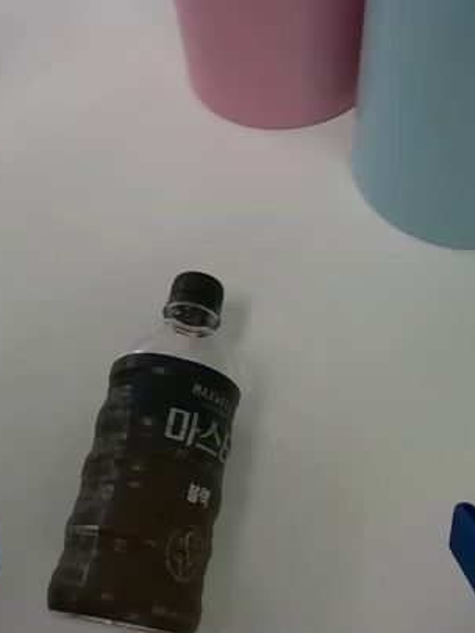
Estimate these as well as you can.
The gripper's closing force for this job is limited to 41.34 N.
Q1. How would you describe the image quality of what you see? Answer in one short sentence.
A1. The image is somewhat soft and dim, but the main objects are still easy to make out.

Q2. Determine whether the surface at column 286, row 540 is positioned farther from the camera than the surface at column 158, row 555.
A2. yes

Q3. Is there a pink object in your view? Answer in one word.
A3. Yes

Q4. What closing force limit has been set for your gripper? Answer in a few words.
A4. 41.34 N

Q5. Of the surface at column 100, row 574 and the surface at column 121, row 78, which sits deeper in the scene?
A5. surface at column 121, row 78

Q6. Work out how far the bottle at column 157, row 477 is from the camera's viewpoint. I need it in millimeters.
A6. 264

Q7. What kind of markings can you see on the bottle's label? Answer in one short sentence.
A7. The dark label has light Korean lettering and a round emblem near the bottom.

Q8. For this image, determine the depth of the surface at column 61, row 510. I need it in millimeters.
A8. 327

